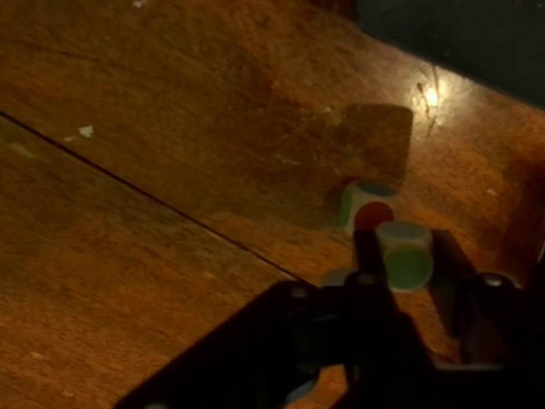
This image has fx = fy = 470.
[request] What's the depth to point column 510, row 181 (cm)? Reply in plain English.
[reply] The camera is 19.1 centimeters from point column 510, row 181.
[request] Report the depth value at the similar cube at pixel column 374, row 212. (Unit: cm) Reply in plain English.
[reply] I'd say 17.4 centimeters.
[request] Is point column 445, row 360 in front of point column 418, row 36, as seen from the camera?
[reply] No.
[request] Any idea how far the similar cube at pixel column 374, row 212 is from the small pale cube at pixel column 407, row 268 (cm)? Reply in plain English.
[reply] Roughly 3.1 centimeters.
[request] Straight-line distance, point column 112, row 85 to point column 470, row 85 (cm)? Reply in plain English.
[reply] Roughly 13.3 centimeters.
[request] Any idea how far point column 324, row 251 is from point column 510, row 181 (cm)? Reply in plain English.
[reply] They're about 8.4 centimeters apart.
[request] For this image, determine the depth of the small pale cube at pixel column 407, row 268. (Unit: cm) Reply in plain English.
[reply] That's 14.9 centimeters.
[request] Tell me if point column 475, row 181 is beyond 14 centimeters from the camera.
[reply] Yes.
